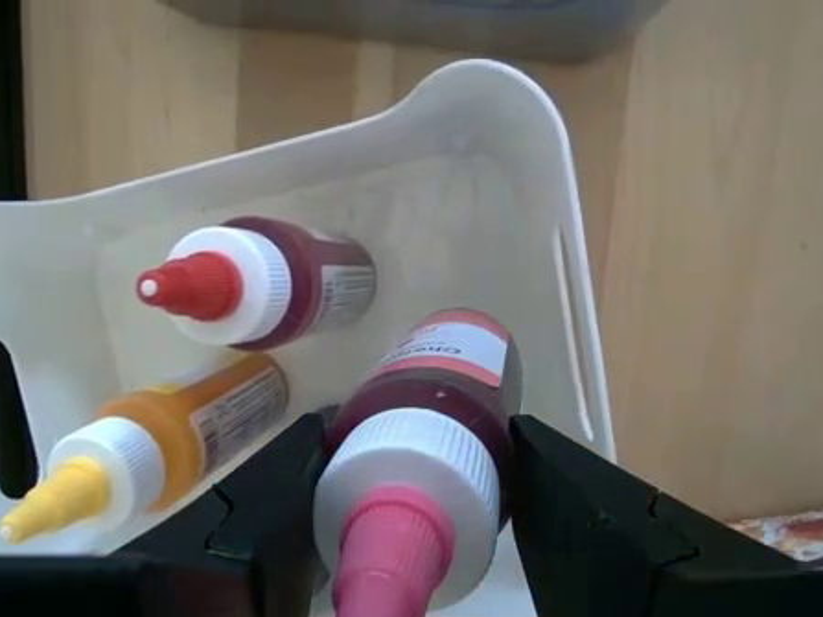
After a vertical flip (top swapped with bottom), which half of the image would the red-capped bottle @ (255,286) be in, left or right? left
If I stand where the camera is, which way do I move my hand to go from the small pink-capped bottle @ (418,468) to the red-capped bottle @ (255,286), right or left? left
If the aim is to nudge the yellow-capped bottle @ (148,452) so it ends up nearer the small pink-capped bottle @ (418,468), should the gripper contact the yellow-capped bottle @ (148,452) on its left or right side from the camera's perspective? left
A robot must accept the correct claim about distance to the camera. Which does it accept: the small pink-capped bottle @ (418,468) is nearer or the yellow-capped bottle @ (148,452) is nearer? the small pink-capped bottle is nearer
